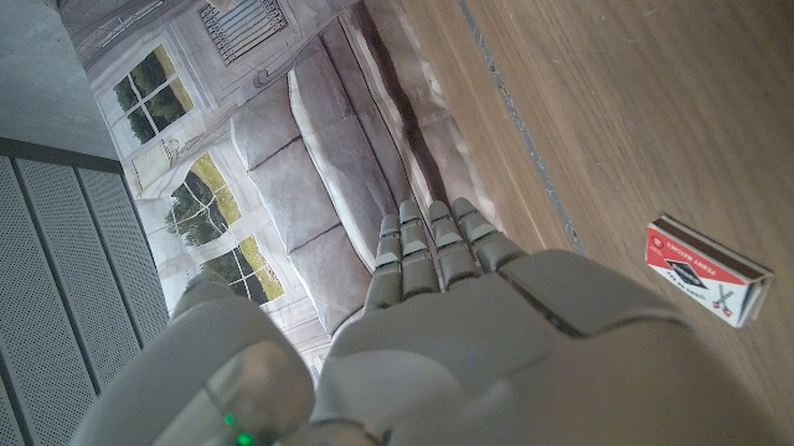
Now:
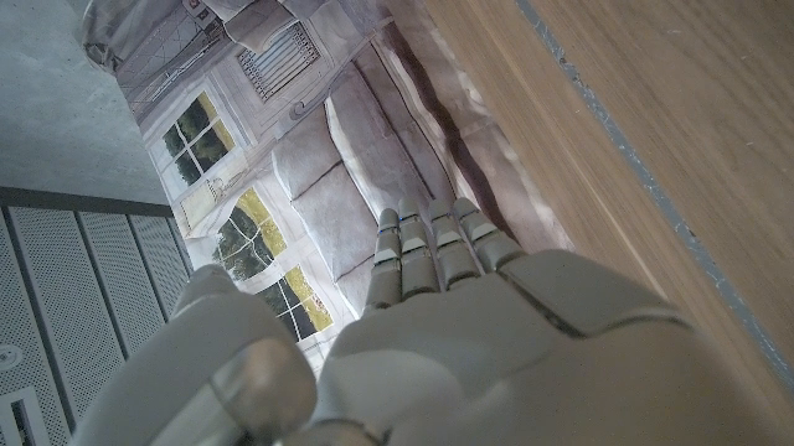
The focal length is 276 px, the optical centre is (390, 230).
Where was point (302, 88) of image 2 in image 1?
[267, 56]
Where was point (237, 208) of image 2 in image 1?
[192, 173]
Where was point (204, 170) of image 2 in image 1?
[159, 129]
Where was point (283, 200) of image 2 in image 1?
[239, 169]
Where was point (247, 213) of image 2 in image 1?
[202, 179]
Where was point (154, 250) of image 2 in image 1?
[104, 210]
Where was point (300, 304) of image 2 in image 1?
[254, 273]
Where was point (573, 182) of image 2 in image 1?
[505, 180]
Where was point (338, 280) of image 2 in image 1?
[291, 253]
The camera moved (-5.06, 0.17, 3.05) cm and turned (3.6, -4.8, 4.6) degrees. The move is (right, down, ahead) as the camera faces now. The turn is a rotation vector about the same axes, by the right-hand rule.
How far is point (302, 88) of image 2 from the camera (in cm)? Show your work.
Match in image 1: (267, 56)
Lens distortion: small, but non-square pixels can throw off triangulation
Estimated depth ≈ 69.9 cm
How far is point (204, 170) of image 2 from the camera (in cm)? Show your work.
Match in image 1: (159, 129)
Lens distortion: small, but non-square pixels can throw off triangulation
Estimated depth ≈ 75.3 cm
